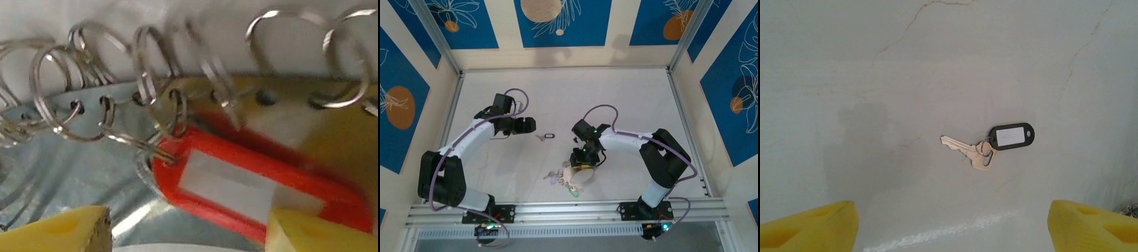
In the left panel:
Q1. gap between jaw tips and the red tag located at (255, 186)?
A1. About 1.8cm

